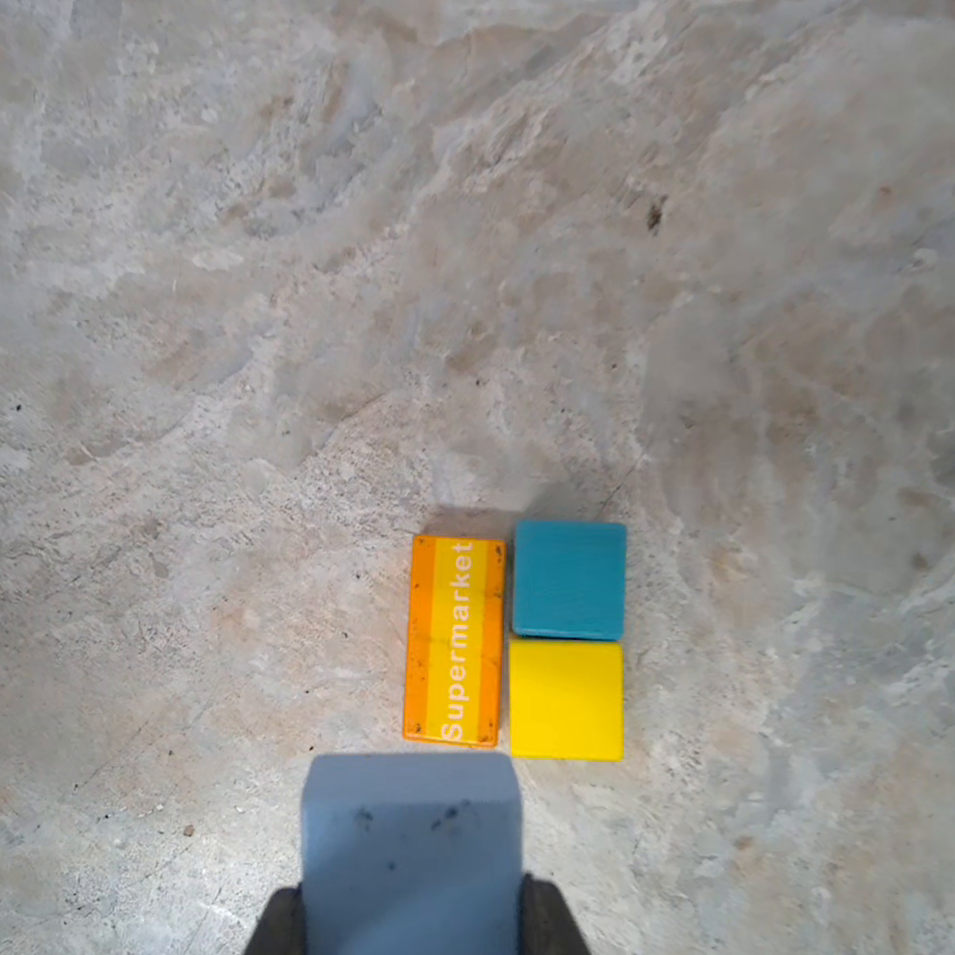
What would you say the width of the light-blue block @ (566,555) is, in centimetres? Something like 3.0 centimetres.
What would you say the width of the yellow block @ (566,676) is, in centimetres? Something like 3.0 centimetres.
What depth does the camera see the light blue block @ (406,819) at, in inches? Around 3.5 inches.
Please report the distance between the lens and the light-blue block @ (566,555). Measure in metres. Around 0.190 metres.
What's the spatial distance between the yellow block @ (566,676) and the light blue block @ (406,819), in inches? I get 4.3 inches.
